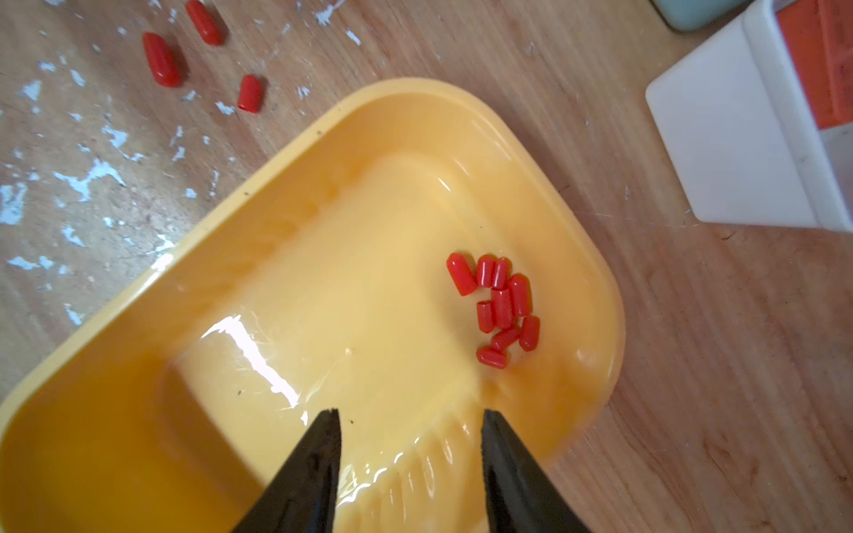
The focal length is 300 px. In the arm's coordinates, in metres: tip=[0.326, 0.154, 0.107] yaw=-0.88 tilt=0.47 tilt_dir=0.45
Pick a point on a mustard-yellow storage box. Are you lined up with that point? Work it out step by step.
Mustard-yellow storage box: at (323, 276)
Going straight down, the gripper lands at: (402, 347)
Gap right in the image ~ -0.047 m
Gap up in the image ~ 0.040 m
Image right, in the arm's axes = (cos(yaw), sin(yaw)) = (cos(-0.88), sin(-0.88)) = (0.637, -0.771)
Image up, in the arm's axes = (-sin(yaw), cos(yaw)) = (0.771, 0.637)
Move = gap right * image right + gap up * image up = -0.047 * (0.637, -0.771) + 0.040 * (0.771, 0.637) = (0.001, 0.062) m
New position = tip + move = (0.326, 0.154) + (0.001, 0.062) = (0.327, 0.216) m
Distance to move = sqrt(0.001**2 + 0.062**2) = 0.062 m
Lined up (within 0.02 m)? 0.062 >= 0.02, so no
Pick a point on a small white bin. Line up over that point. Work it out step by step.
Small white bin: at (720, 138)
Going straight down, the gripper lands at: (402, 347)
Gap right in the image ~ 0.176 m
Gap up in the image ~ 0.116 m
Image right, in the arm's axes = (cos(yaw), sin(yaw)) = (cos(-0.88), sin(-0.88)) = (0.637, -0.771)
Image up, in the arm's axes = (-sin(yaw), cos(yaw)) = (0.771, 0.637)
Move = gap right * image right + gap up * image up = 0.176 * (0.637, -0.771) + 0.116 * (0.771, 0.637) = (0.202, -0.062) m
New position = tip + move = (0.326, 0.154) + (0.202, -0.062) = (0.528, 0.092) m
Distance to move = sqrt(0.202**2 + (-0.062)**2) = 0.211 m
Already lined up (within 0.02 m)? 0.211 >= 0.02, so no
